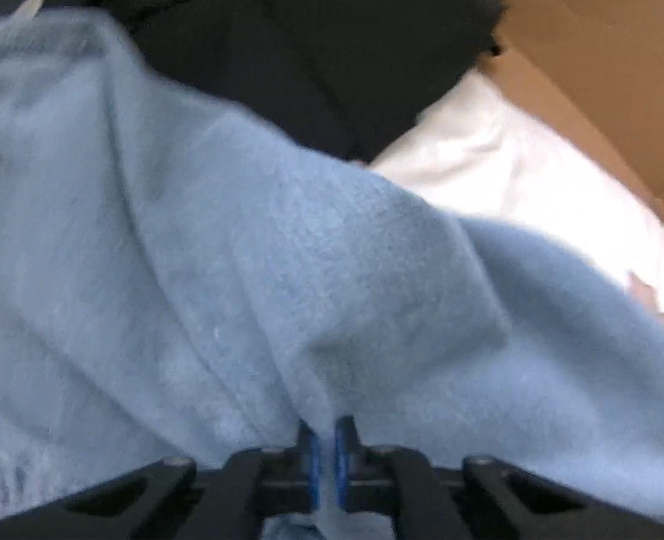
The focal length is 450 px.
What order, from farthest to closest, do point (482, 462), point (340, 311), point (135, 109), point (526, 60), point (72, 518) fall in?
point (526, 60) > point (135, 109) > point (340, 311) > point (482, 462) > point (72, 518)

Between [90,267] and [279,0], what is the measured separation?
0.166 meters

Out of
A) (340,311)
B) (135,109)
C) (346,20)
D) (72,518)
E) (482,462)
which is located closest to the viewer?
(72,518)

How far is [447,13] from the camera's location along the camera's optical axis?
0.229 metres

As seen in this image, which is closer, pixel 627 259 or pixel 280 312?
pixel 280 312

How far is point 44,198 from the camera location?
154 millimetres

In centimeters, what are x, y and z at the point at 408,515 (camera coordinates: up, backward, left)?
(-4.2, -6.7, -1.3)

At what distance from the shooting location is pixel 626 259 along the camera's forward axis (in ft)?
1.019

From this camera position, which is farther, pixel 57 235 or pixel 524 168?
pixel 524 168

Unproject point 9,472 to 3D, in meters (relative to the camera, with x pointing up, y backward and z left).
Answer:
(-0.076, -0.127, 0.128)

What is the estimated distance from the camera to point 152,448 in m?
0.144

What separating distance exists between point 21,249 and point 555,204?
1.081ft

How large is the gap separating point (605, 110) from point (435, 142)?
341mm

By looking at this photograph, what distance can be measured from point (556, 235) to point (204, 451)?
0.869 ft

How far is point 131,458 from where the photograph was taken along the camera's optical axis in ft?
0.469

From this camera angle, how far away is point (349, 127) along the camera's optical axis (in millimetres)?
226

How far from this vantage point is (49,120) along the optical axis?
155mm

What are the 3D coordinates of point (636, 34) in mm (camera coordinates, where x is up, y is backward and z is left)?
(273, -356, -337)

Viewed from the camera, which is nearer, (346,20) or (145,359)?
(145,359)

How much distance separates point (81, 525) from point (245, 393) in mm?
83

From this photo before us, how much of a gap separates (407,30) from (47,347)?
239mm

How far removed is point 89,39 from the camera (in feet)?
0.526

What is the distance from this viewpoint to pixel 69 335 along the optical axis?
5.74 inches
